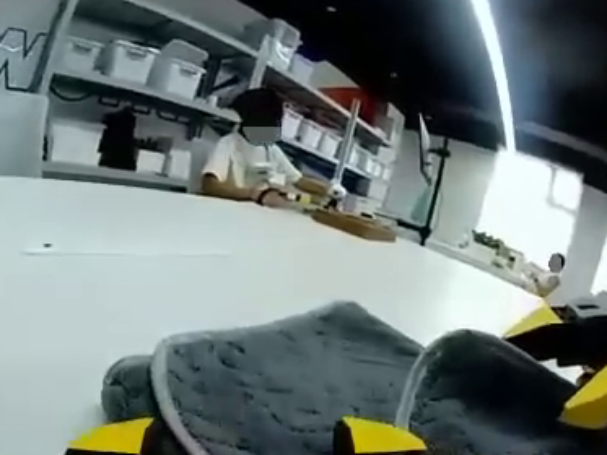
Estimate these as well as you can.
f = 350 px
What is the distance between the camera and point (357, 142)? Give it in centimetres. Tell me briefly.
That's 452.4 cm.

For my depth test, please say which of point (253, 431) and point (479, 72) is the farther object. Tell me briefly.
Point (479, 72), it's more distant.

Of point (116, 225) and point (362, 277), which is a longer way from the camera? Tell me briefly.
Point (362, 277) is deeper.

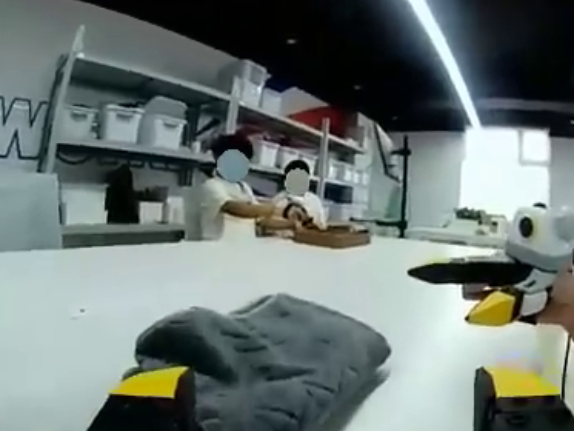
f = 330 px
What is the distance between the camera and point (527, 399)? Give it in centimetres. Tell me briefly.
That's 6.6 cm.

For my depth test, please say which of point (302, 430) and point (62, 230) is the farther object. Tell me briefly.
Point (62, 230), it's more distant.

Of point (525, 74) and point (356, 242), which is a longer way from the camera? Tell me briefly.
Point (525, 74) is deeper.

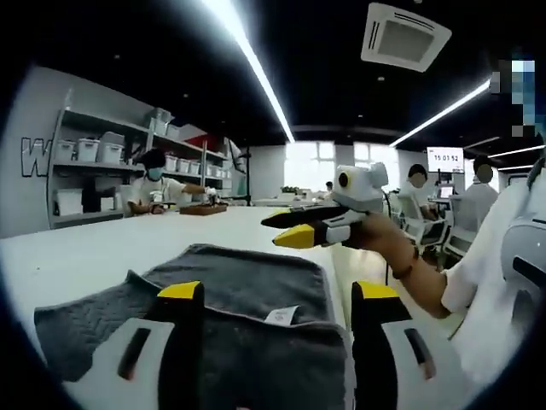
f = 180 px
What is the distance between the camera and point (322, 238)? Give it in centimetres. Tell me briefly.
That's 20.1 cm.

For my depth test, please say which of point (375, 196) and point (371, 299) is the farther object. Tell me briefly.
Point (375, 196), it's more distant.

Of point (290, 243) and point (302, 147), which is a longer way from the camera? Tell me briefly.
Point (302, 147) is deeper.

